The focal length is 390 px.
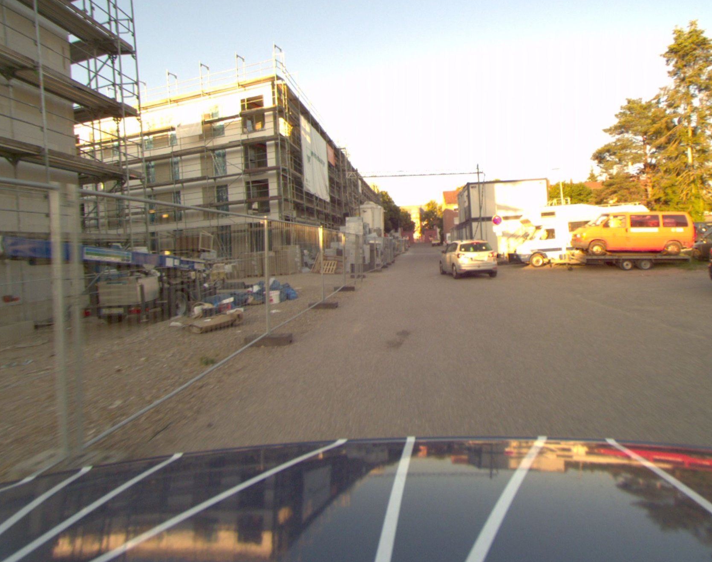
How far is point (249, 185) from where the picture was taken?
1124 inches

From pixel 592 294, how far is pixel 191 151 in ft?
91.3

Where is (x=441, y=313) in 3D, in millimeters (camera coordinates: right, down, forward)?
(1984, 731, 8725)

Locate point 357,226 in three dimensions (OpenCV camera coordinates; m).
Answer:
(0.21, -3.22, 22.75)

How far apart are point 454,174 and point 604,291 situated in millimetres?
17817

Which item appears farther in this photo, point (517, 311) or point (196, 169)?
point (196, 169)

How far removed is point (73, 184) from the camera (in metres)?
12.2

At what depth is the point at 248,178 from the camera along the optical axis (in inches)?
1107

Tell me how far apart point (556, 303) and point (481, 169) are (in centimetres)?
1955

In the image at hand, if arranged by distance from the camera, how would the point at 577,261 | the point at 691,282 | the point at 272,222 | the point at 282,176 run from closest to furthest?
the point at 691,282 → the point at 577,261 → the point at 282,176 → the point at 272,222

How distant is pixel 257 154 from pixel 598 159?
131ft

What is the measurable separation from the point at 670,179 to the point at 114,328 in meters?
43.7

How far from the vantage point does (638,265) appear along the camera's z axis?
1462cm

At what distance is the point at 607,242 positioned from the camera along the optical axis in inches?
580

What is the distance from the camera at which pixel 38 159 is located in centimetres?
992

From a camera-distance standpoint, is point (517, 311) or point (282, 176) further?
point (282, 176)

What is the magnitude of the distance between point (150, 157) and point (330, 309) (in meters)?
27.5

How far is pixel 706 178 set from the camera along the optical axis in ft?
96.4

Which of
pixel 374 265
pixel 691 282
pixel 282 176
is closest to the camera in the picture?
pixel 691 282

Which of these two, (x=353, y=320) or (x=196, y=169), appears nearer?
(x=353, y=320)

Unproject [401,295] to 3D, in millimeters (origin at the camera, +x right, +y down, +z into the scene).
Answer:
(1508, 438, 12197)

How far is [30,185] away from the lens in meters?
11.0

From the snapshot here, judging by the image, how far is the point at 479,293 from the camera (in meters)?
11.6
